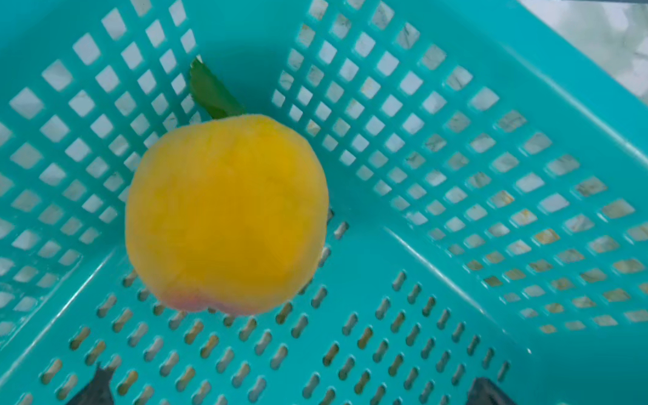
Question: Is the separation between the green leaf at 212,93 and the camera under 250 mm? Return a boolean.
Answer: true

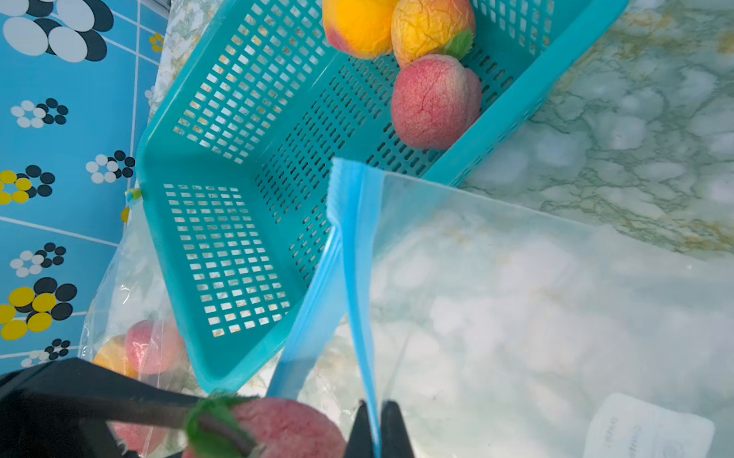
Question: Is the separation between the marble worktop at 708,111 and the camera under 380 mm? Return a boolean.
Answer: true

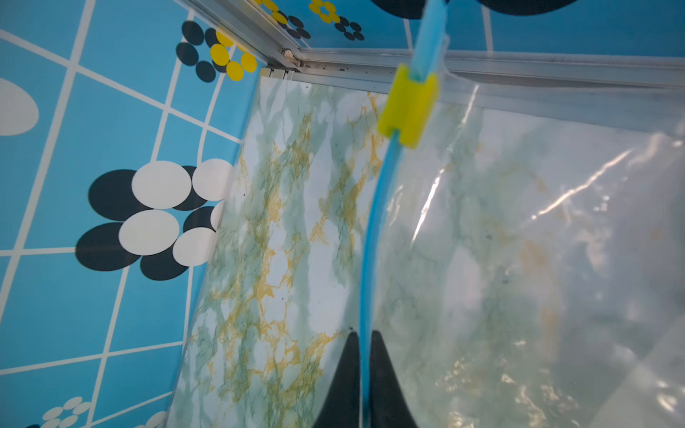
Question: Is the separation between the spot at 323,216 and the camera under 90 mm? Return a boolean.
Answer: false

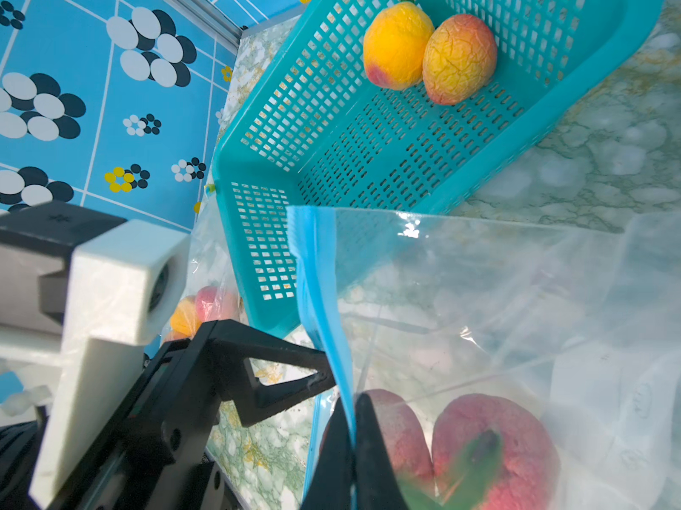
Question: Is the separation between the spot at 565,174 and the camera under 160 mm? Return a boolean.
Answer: false

